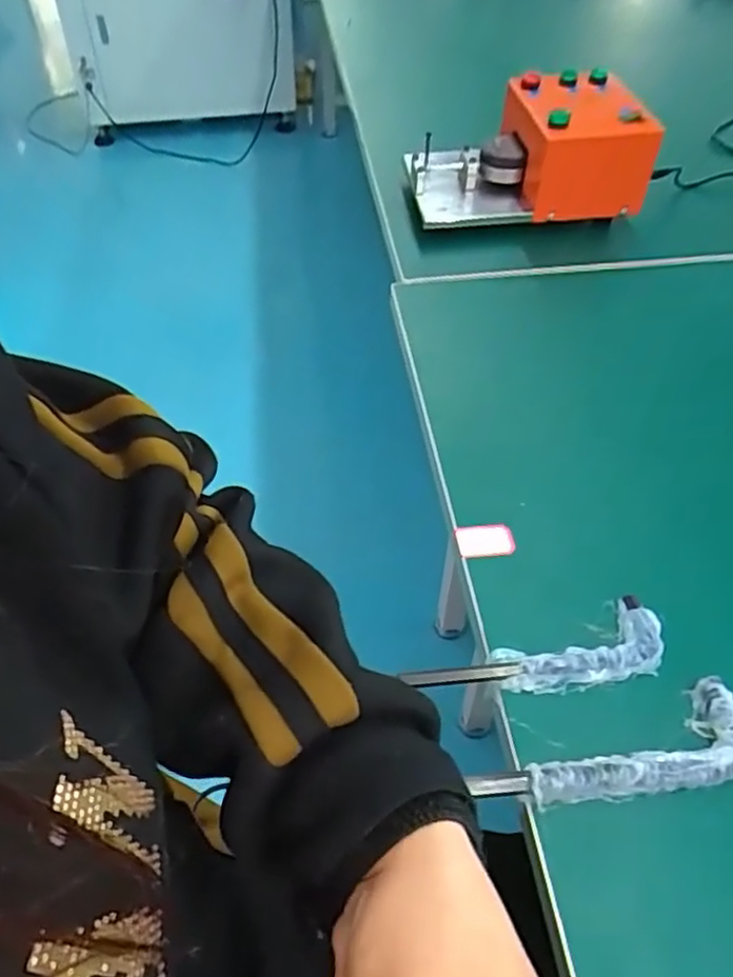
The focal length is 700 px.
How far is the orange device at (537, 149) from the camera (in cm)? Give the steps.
Edges: (404, 155), (661, 141)
Actual size ≈ 25.7 cm
Apparent size = √((661 - 404)² + (155 - 141)²) = 257 px
Distance from the camera = focal length · actual size / apparent size = 700 · 25.7 / 257 = 70.0 cm
